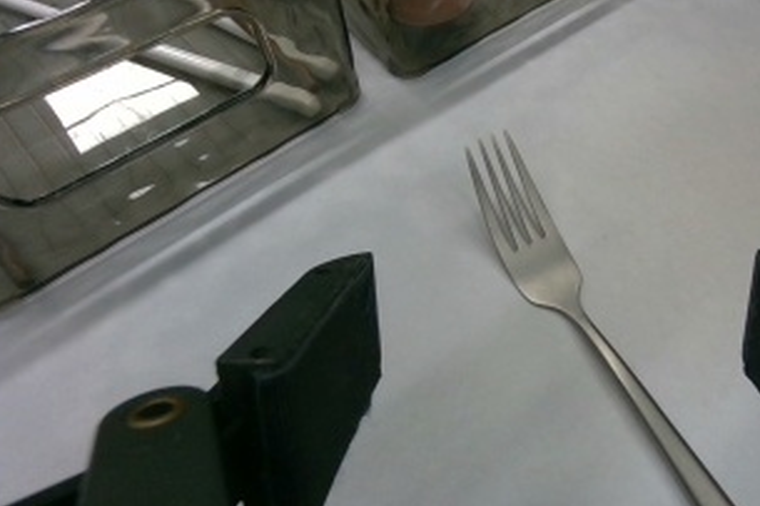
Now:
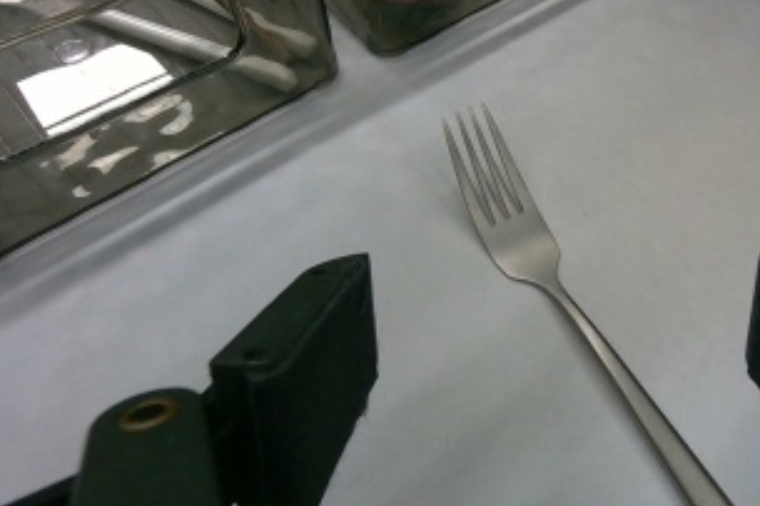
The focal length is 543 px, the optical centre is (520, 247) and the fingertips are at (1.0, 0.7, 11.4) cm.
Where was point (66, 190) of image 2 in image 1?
[101, 222]
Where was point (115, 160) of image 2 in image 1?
[149, 190]
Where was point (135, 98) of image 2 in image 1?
[169, 131]
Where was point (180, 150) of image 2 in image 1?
[210, 178]
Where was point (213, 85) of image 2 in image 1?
[241, 114]
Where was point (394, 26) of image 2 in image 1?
[415, 47]
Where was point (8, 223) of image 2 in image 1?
[48, 254]
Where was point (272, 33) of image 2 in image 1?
[298, 61]
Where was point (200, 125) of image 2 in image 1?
[229, 153]
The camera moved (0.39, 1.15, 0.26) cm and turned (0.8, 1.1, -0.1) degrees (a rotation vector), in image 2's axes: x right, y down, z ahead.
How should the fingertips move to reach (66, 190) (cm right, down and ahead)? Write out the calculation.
In image 1: (101, 222)
Lens distortion: small
Corrected for the turn = (101, 222) rotated by (-0.8, -1.1, 0.1) degrees = (84, 229)
Shift in y = 229 - 190 = 39 px
Pixels from centre = 229 - 247 = -18 px
Depth = (focal length * move down - pixels from centre * move ahead) / shift = (543 * 1.15 - (-18) * 0.26) / 39 = (624.45 - (-4.68)) / 39 = 629.13 / 39 = 16.1 cm
Right of the camera = (x - centre x) * depth / focal length = (66 - 520) * 16.1 / 543 = -13.5 cm
Down from the camera = (y - centre y) * depth / focal length = (190 - 247) * 16.1 / 543 = -1.7 cm
From the fingertips = (right, down, depth) - fingertips = (-13.5, -1.7, 16.1) - (1.0, 0.7, 11.4) = (-14.5, -2.4, 4.7) cm
Is that point where the fingertips would close? no
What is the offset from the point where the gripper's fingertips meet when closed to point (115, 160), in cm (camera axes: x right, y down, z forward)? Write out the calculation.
In image 1: (149, 190)
Lens distortion: small
Corrected for the turn = (149, 190) rotated by (-0.8, -1.1, 0.1) degrees = (134, 196)
Shift in y = 196 - 160 = 36 px
Pixels from centre = 196 - 247 = -51 px
Depth = (focal length * move down - pixels from centre * move ahead) / shift = (543 * 1.15 - (-51) * 0.26) / 36 = (624.45 - (-13.26)) / 36 = 637.71 / 36 = 17.7 cm
Right of the camera = (x - centre x) * depth / focal length = (115 - 520) * 17.7 / 543 = -13.2 cm
Down from the camera = (y - centre y) * depth / focal length = (160 - 247) * 17.7 / 543 = -2.8 cm
From the fingertips = (right, down, depth) - fingertips = (-13.2, -2.8, 17.7) - (1.0, 0.7, 11.4) = (-14.2, -3.5, 6.3) cm
Is that point where the fingertips would close? no
